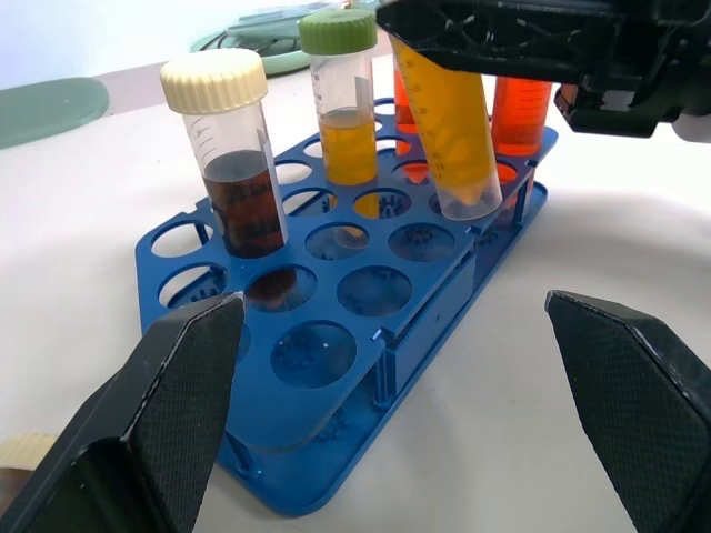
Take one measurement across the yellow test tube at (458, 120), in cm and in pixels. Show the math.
Actual size ≈ 2.7 cm
Edge pixels: (419, 132), (485, 113)
Size in pixels = √((485 - 419)² + (132 - 113)²) = 69 px
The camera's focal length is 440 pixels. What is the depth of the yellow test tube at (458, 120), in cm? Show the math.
Depth = focal length · actual size / size in pixels = 440 · 2.7 / 69 = 17.2 cm
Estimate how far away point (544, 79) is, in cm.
13.8
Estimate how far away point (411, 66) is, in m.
0.161
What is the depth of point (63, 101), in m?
0.498
